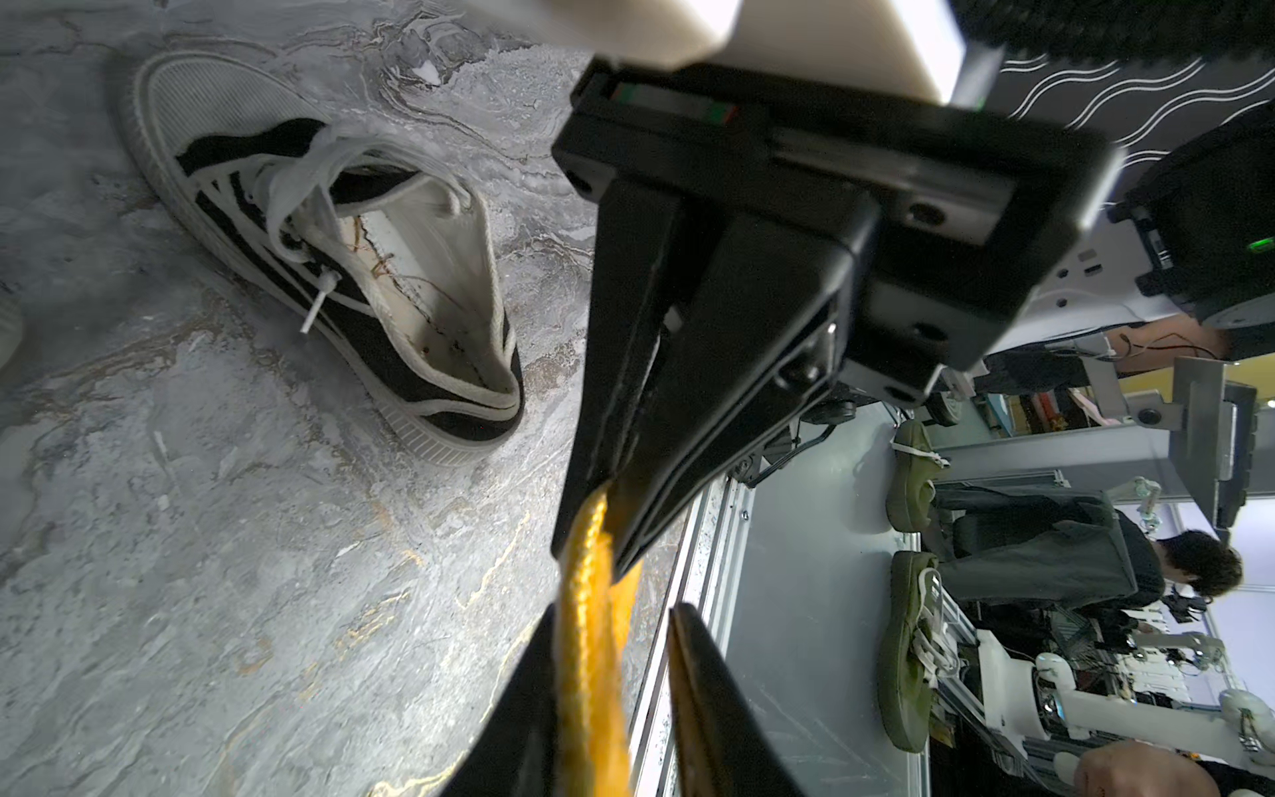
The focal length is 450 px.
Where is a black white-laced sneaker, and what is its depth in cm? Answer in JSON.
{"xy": [272, 206], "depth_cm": 16.7}
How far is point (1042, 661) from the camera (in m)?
0.795
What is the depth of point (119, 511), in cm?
18.9
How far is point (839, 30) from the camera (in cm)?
6.6
